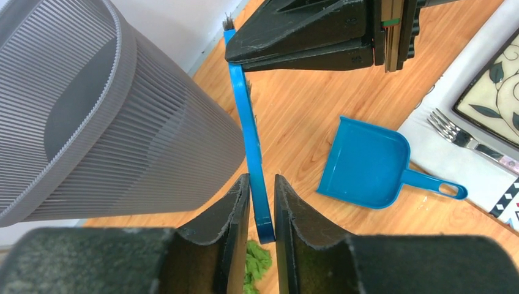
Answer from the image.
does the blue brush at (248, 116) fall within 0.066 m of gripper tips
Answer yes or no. Yes
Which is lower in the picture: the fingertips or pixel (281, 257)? Pixel (281, 257)
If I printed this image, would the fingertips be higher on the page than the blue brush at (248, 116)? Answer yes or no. No
